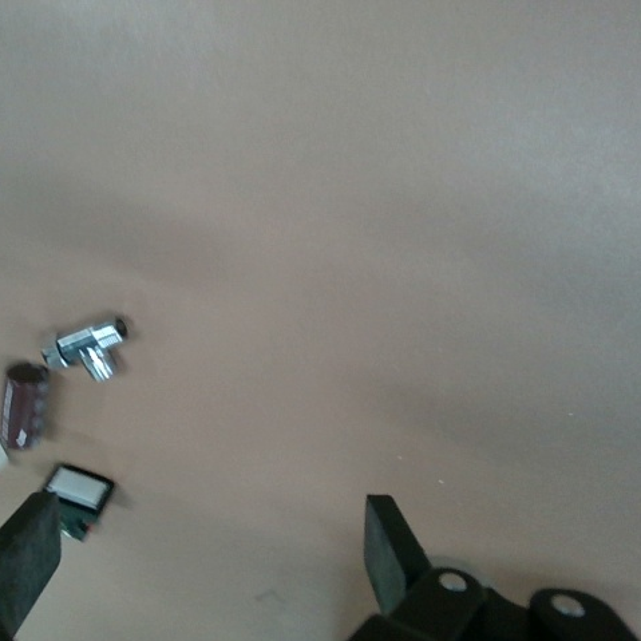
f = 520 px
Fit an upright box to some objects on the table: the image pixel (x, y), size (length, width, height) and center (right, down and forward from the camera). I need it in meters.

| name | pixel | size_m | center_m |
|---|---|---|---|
| silver metal T connector | [91, 347] | [0.061, 0.038, 0.019] | [-0.157, 0.022, 0.343] |
| brown cylindrical capacitor | [26, 391] | [0.063, 0.030, 0.026] | [-0.213, 0.061, 0.355] |

